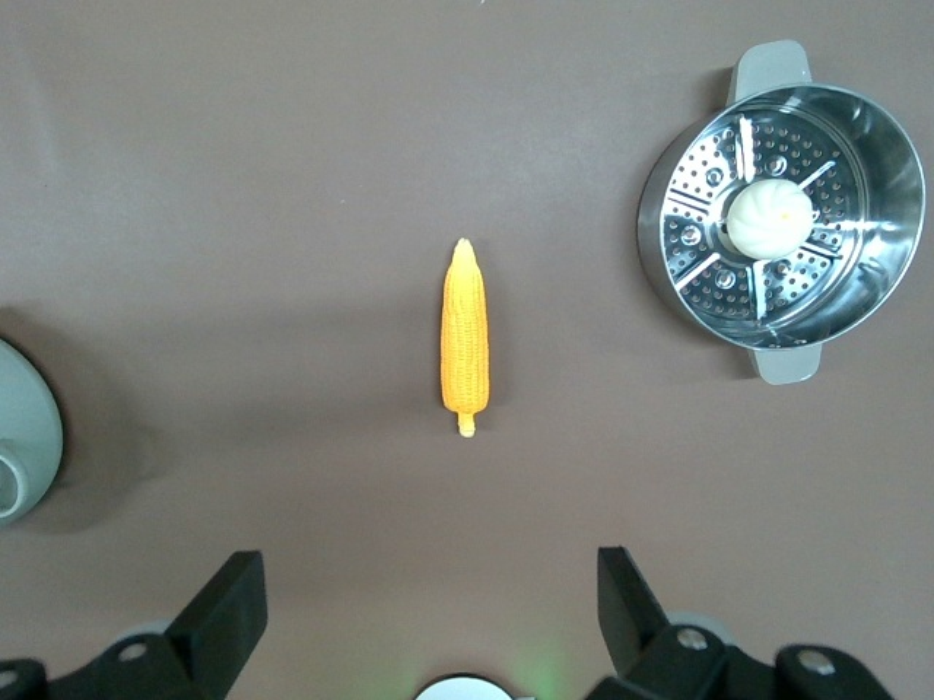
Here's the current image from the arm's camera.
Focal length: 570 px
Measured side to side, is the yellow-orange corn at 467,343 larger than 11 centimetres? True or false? false
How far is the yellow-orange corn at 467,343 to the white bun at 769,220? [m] My estimate is 0.315 metres.
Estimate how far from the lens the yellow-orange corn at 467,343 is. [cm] That's 57.1 centimetres.
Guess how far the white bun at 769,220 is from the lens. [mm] Maybe 538 millimetres.
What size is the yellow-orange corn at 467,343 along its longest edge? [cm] Around 21.1 centimetres, longest side.
